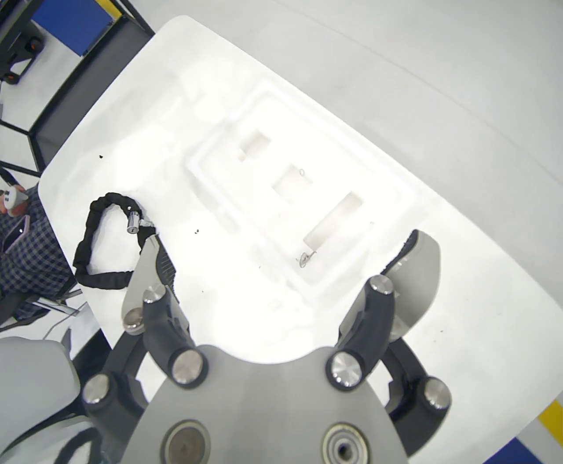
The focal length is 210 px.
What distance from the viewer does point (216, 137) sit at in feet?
1.17

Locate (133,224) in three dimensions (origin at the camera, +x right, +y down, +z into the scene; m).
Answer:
(-0.246, 0.000, 0.372)

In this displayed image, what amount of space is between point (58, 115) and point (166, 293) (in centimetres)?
138.1

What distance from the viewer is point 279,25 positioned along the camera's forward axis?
1063mm

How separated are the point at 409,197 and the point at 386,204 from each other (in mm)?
29

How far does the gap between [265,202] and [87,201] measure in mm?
432

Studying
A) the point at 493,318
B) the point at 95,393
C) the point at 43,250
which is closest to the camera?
the point at 95,393

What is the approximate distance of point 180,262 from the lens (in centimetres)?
38.1

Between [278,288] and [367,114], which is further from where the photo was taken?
[367,114]

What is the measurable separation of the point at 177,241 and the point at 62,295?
63.4 centimetres

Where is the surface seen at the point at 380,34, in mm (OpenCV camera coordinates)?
(522, -904, 920)

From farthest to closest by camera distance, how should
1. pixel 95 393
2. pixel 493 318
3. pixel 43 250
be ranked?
1. pixel 43 250
2. pixel 493 318
3. pixel 95 393

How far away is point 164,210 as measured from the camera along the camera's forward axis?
405 millimetres

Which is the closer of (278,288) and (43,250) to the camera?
(278,288)

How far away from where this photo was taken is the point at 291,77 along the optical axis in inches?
39.58

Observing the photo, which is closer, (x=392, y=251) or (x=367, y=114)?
(x=392, y=251)

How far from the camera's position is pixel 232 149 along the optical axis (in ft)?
1.14

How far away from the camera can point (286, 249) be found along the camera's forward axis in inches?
11.87

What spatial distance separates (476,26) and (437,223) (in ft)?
4.19

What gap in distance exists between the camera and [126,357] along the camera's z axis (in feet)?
0.25

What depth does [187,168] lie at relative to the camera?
403 millimetres

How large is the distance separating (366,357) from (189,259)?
363 mm

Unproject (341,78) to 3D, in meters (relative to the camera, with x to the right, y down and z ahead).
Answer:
(0.323, -0.676, 0.940)
